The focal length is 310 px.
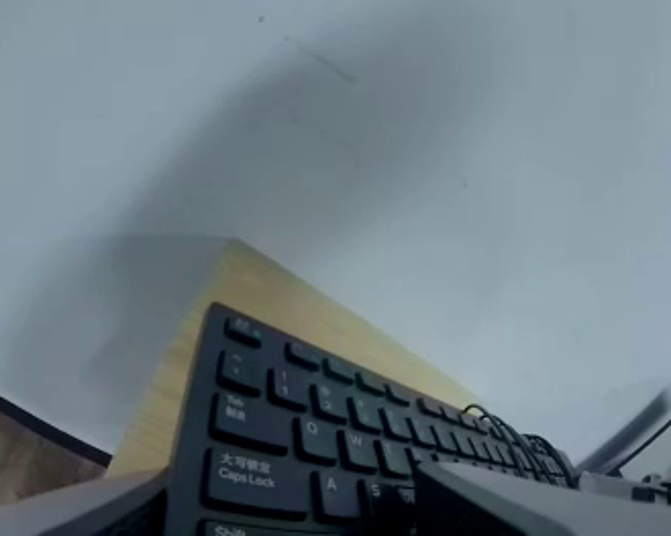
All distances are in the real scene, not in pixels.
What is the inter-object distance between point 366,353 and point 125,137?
1.325ft

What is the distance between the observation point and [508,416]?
0.604m

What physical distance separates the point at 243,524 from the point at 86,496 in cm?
4.7

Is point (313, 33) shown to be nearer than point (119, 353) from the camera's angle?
Yes

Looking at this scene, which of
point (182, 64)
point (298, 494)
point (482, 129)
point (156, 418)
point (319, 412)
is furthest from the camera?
point (482, 129)

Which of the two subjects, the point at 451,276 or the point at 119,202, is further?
the point at 451,276

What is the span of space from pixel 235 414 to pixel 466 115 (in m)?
0.406

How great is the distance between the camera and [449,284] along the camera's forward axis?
452 mm

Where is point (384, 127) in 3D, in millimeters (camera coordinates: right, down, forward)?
(59, -166, 356)

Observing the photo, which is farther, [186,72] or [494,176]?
[494,176]

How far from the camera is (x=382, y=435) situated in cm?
12.2

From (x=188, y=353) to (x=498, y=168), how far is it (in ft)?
1.378

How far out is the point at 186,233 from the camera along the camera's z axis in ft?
1.234

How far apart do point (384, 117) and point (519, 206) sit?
0.743 feet

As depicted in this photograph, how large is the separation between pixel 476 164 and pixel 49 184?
1.862 feet

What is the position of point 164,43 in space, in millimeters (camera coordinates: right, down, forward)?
(-181, -258, 281)

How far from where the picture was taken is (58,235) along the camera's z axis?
349 mm

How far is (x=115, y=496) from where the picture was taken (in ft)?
0.183

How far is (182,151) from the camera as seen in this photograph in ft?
1.102

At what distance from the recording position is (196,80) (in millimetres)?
306

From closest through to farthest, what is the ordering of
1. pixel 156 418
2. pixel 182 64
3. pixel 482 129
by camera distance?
pixel 156 418
pixel 182 64
pixel 482 129

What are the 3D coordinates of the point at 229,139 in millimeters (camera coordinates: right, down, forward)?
(-120, -152, 339)

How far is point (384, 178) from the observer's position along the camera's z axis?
380mm
